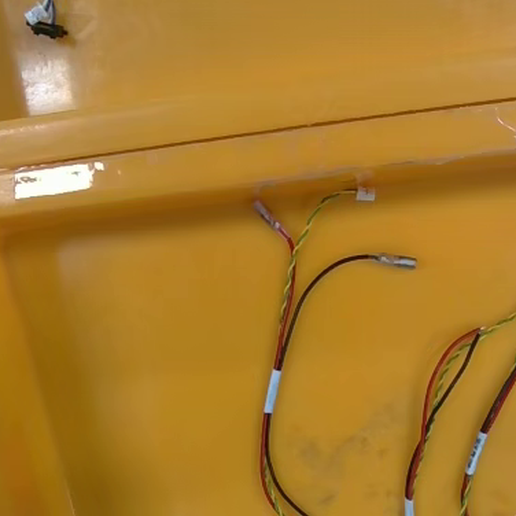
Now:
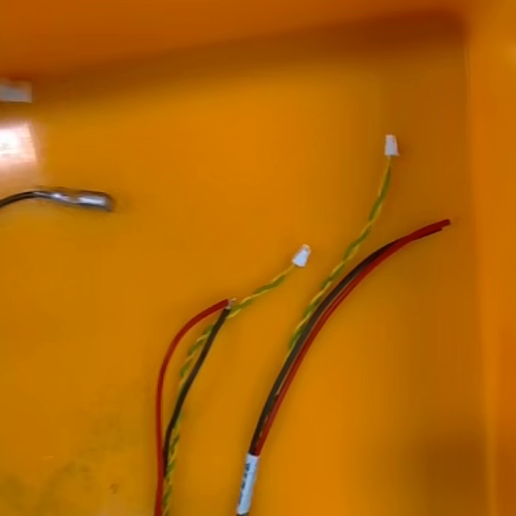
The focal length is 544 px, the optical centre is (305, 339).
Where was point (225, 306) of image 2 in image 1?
[478, 332]
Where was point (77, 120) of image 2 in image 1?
[400, 212]
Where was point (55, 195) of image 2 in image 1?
[382, 258]
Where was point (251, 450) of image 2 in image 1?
[482, 430]
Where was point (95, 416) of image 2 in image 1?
[378, 403]
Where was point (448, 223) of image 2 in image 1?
out of view
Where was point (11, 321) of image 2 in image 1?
[335, 337]
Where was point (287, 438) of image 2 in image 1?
[505, 422]
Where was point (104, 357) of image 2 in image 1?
[392, 363]
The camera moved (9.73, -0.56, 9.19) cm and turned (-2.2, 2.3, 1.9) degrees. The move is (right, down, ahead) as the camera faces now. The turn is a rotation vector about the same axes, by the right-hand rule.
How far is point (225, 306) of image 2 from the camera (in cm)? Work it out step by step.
In image 1: (478, 332)
Lens distortion: small
With the camera's turn undone = (478, 332) rotated by (2.2, -2.3, -1.9) degrees = (454, 306)
Disparity in x = 454 - 225 = 229 px
Pixels from centre = 454 - 305 = 149 px
Depth = (focal length * move right - pixels from centre * move ahead) / disparity = (544 * 9.73 - 149 * 9.19) / 229 = (5293.12 - 1369.31) / 229 = 3923.81 / 229 = 17.1 cm
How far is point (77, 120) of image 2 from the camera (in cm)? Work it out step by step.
In image 1: (400, 212)
Lens distortion: small
With the camera's turn undone = (400, 212) rotated by (2.2, -2.3, -1.9) degrees = (374, 188)
Disparity in x = 374 - 77 = 297 px
Pixels from centre = 374 - 305 = 69 px
Depth = (focal length * move right - pixels from centre * move ahead) / disparity = (544 * 9.73 - 69 * 9.19) / 297 = (5293.12 - 634.11) / 297 = 4659.01 / 297 = 15.7 cm
